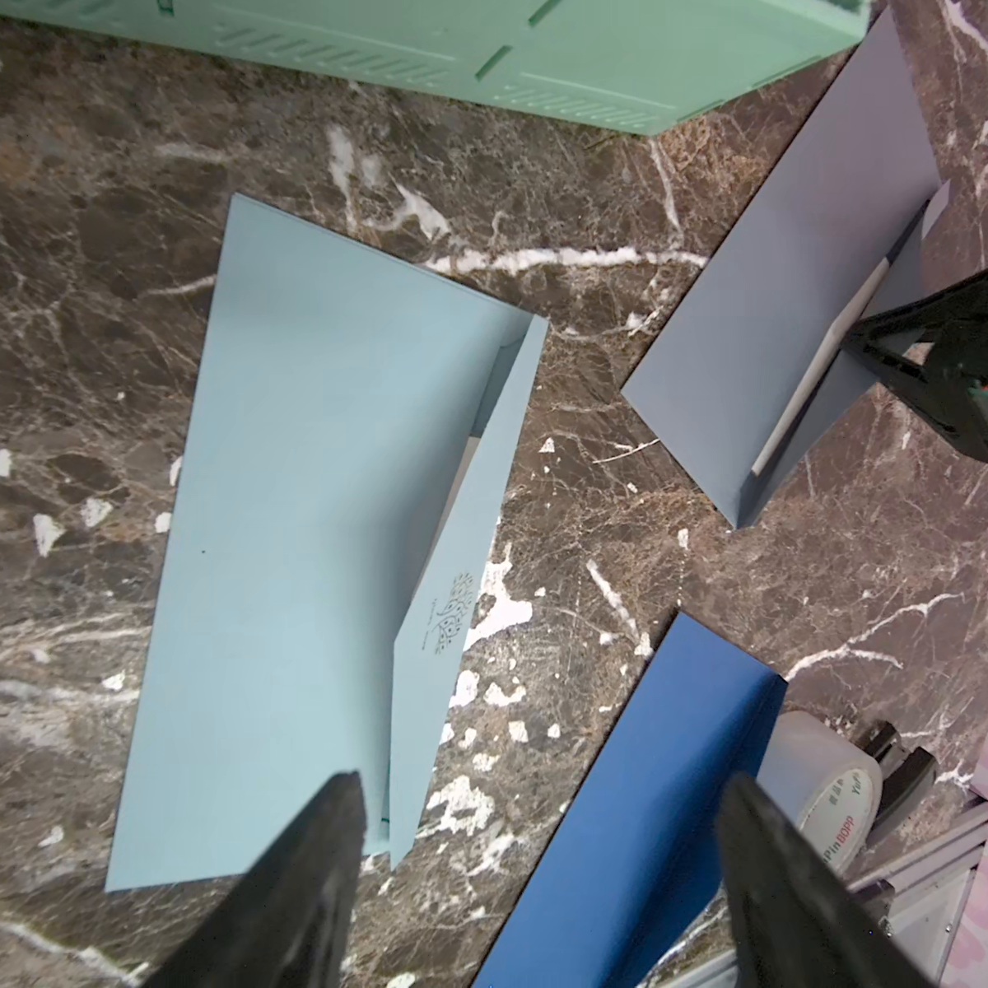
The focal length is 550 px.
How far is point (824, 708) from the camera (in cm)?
39.0
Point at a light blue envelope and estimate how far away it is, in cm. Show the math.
Location: (365, 375)
Edge pixels: (169, 541), (476, 598)
Size in the image = √((476 − 169)² + (598 − 541)²) = 312 px
Actual size ≈ 10.5 cm
Distance from the camera = focal length × actual size ÷ size in the image = 550 × 10.5 ÷ 312 = 18.5 cm
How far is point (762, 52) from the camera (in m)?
0.15
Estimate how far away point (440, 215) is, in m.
0.19
